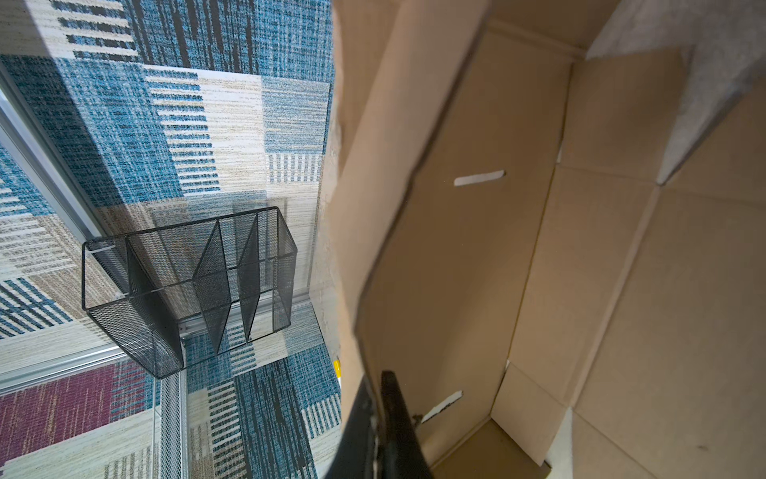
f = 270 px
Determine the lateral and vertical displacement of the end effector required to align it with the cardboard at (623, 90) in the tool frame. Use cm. 12.2 cm to the right, then 8.8 cm up
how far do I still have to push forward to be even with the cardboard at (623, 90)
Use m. 0.085 m
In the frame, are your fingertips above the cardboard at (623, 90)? no
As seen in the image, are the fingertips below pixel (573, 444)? no
